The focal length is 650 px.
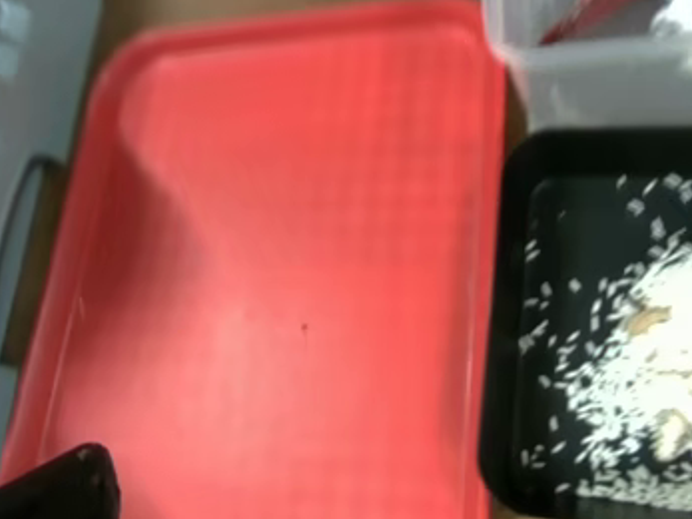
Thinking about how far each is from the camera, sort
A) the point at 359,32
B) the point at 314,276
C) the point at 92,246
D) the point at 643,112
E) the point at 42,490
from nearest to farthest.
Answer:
the point at 42,490 → the point at 643,112 → the point at 314,276 → the point at 359,32 → the point at 92,246

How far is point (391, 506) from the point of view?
333 millimetres

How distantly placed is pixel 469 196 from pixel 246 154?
15.5cm

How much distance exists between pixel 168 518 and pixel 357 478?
0.378 ft

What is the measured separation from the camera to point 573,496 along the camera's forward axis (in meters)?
0.30

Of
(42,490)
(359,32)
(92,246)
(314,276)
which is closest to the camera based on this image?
(42,490)

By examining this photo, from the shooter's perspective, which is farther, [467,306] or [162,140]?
[162,140]

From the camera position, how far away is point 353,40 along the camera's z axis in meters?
0.43

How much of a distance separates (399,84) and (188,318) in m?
0.20

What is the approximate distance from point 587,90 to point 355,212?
157 mm

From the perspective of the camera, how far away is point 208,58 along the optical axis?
473mm

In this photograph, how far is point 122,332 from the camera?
0.43 meters

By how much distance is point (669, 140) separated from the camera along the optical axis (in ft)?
1.00

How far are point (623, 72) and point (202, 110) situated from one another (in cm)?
29.3

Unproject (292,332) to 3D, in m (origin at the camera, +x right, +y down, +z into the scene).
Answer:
(-0.030, 0.042, 0.384)

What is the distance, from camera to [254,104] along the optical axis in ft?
1.46

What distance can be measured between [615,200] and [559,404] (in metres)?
0.11

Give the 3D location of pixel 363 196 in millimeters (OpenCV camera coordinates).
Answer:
(12, -38, 392)

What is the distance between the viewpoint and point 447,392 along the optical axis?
33.9 cm

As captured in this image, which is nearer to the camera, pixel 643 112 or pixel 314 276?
pixel 643 112

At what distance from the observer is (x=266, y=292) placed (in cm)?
39.9

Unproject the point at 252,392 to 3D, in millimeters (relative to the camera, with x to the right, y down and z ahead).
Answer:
(-52, 76, 383)

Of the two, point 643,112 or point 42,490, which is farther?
point 643,112
